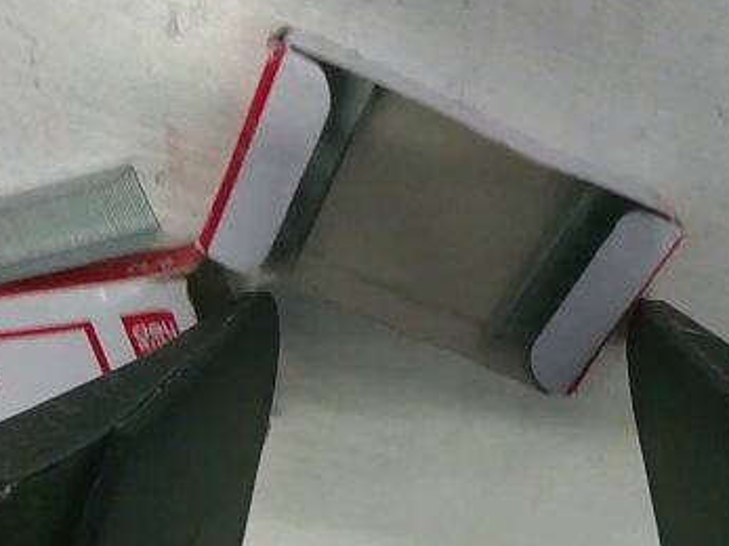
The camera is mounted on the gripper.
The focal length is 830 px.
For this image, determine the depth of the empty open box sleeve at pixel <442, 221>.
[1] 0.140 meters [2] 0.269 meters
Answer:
1
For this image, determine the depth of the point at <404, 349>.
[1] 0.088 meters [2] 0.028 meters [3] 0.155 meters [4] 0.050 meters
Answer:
3
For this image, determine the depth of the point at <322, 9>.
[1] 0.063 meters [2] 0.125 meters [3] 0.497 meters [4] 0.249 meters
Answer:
2
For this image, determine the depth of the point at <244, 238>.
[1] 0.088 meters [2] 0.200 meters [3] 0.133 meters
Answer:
3
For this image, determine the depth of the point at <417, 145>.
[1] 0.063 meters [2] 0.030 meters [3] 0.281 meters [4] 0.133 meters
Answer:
4
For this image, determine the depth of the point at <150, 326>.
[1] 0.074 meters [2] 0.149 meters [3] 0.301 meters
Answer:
2
